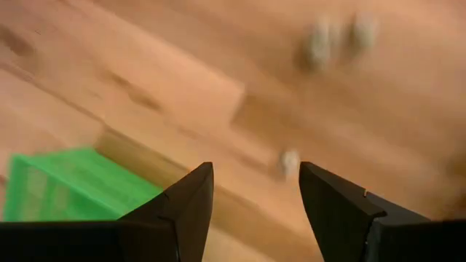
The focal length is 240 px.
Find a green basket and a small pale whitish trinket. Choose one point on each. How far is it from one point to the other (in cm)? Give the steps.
Green basket: pixel (70, 185), depth ≈ 16.5 cm
Small pale whitish trinket: pixel (290, 160), depth ≈ 18.5 cm
Difference across the image ≈ 16.1 cm
Depth difference = 18.5 − 16.5 = 2.0 cm
Distance = √(difference across the image² + depth difference²) = √(16.1² + 2.0²) = 16.2 cm
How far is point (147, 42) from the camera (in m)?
0.18
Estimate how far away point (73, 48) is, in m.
0.20
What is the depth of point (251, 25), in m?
0.16
